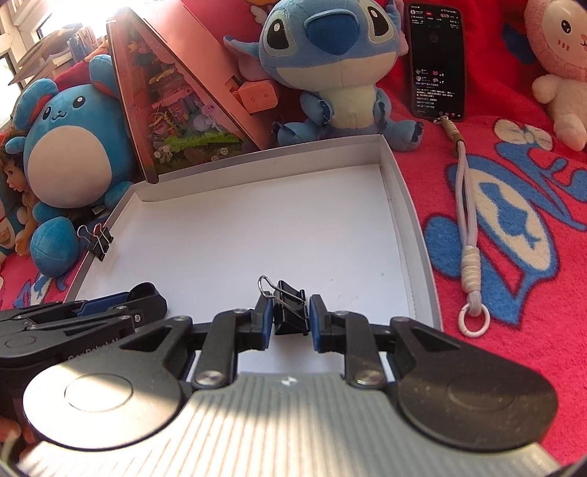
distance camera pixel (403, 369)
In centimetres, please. Its depth is about 6.7 centimetres.
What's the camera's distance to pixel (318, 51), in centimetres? That's 20.8 centimetres.
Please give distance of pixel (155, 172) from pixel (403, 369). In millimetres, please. 365 millimetres
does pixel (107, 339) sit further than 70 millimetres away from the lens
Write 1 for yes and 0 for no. 1
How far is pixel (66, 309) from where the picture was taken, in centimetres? Around 14.8 centimetres.
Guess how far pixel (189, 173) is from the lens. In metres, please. I'd say 0.291 metres.
